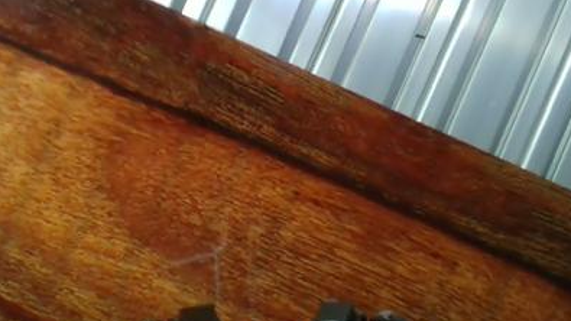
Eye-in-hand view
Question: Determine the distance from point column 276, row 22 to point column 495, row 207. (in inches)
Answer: 8 inches

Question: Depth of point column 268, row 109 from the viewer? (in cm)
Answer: 44 centimeters

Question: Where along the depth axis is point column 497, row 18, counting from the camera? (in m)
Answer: 0.45 meters

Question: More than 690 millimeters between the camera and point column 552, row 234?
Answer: no

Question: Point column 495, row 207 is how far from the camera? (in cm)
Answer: 46 centimeters

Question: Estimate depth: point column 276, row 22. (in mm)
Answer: 444 millimeters

